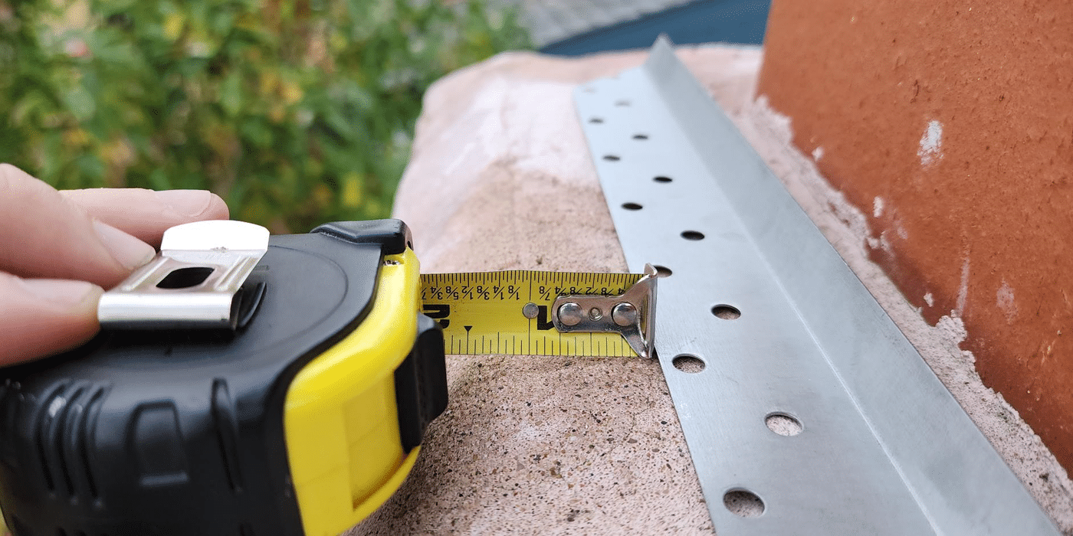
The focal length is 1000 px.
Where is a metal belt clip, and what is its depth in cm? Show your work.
Position in the image: (189, 280)
Edges: (101, 325), (266, 241)
Span in pixels = sqrt((266 - 101)^2 + (325 - 241)^2) = 185 px
True span: about 3.0 cm
Depth = focal length * true span / span in pixels = 1000 * 3.0 / 185 = 16.2 cm
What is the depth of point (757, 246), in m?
0.23
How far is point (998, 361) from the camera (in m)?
0.17
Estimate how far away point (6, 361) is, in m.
0.15
